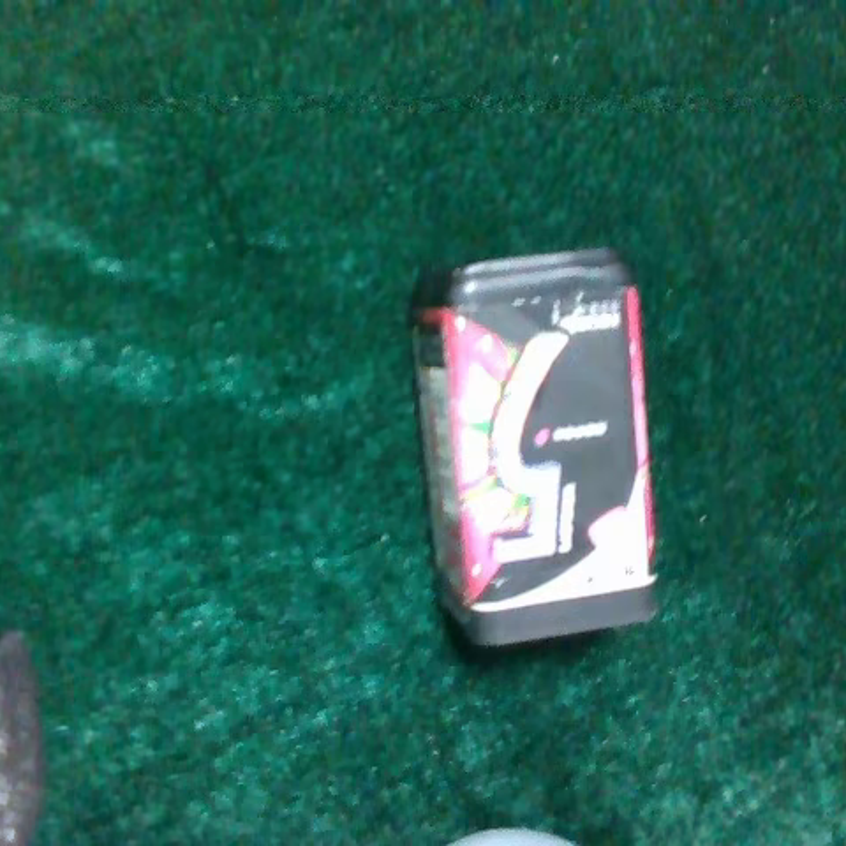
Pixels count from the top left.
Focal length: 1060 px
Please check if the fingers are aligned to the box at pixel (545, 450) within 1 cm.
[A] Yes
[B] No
[B]
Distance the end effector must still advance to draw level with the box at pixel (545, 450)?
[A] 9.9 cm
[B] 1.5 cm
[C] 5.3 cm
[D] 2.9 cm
[A]
